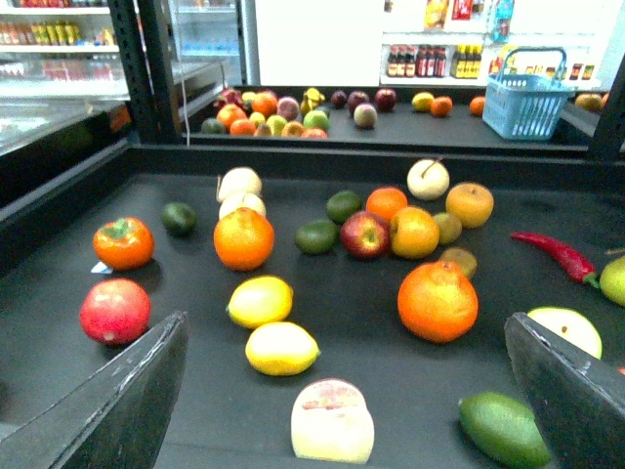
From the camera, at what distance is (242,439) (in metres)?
0.395

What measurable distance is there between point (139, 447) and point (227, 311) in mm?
495

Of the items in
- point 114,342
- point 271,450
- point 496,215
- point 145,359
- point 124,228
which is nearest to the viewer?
point 145,359

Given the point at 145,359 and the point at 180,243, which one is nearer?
the point at 145,359

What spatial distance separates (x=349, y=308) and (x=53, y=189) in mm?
662

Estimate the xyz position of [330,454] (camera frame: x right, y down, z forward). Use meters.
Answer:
(0.015, 0.189, 0.338)

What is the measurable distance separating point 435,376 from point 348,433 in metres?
0.166

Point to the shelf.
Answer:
[322,157]

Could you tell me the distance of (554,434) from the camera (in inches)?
3.24

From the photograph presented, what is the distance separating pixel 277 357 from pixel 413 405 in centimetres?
16.1

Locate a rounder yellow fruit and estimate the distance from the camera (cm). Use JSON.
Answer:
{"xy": [259, 301], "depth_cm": 51.3}

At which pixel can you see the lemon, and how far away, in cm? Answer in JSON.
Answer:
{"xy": [281, 348], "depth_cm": 44.7}

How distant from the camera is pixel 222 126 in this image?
127.7 centimetres

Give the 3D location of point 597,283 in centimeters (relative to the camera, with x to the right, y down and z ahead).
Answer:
(45.3, 7.1, 61.4)

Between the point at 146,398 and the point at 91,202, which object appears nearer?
the point at 146,398

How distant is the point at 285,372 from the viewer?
0.450m

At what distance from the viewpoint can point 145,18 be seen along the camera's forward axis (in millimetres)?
942

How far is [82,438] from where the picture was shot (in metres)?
0.061

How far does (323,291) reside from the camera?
24.20 inches

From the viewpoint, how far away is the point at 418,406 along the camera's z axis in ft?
1.409
